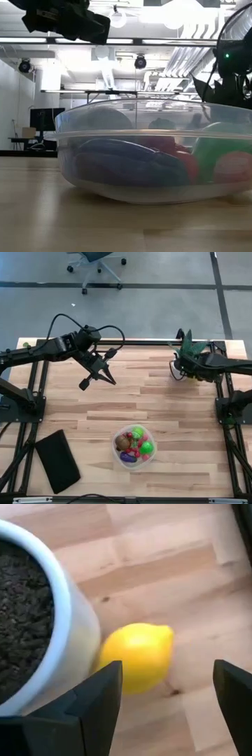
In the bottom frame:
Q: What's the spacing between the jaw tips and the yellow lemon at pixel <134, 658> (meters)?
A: The straight-line distance between the gripper tips and the yellow lemon at pixel <134, 658> is 0.033 meters.
